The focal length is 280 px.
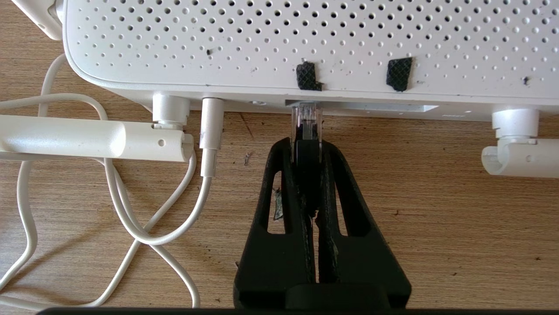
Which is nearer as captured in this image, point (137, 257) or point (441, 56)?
point (441, 56)

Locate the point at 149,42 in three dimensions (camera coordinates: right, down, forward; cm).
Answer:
(-5.1, -4.7, 11.0)

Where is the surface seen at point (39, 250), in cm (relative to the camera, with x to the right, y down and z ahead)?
(-13.0, 4.6, 15.3)

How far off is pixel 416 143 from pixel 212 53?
11.2 cm

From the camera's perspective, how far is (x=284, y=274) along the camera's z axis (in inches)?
2.87

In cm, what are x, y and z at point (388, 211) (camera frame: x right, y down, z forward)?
(5.6, 2.5, 15.2)

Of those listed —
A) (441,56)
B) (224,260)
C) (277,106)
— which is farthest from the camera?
(224,260)

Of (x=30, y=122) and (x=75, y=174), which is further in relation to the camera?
(x=75, y=174)

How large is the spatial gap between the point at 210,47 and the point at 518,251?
182mm

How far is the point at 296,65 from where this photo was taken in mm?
109

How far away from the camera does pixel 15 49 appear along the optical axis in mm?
154

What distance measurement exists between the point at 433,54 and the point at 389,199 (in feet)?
0.243

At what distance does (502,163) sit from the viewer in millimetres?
125

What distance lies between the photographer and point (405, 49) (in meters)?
0.109

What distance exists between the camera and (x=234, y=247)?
0.497ft

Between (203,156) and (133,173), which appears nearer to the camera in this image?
(203,156)

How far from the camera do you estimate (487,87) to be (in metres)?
0.111

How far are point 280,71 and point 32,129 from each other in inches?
4.28

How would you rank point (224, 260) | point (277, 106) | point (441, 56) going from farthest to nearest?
1. point (224, 260)
2. point (277, 106)
3. point (441, 56)

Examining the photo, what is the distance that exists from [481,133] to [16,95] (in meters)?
0.251

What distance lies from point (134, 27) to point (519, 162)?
0.167 meters

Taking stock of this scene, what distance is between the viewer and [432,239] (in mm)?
151

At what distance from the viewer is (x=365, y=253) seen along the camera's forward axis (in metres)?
0.081
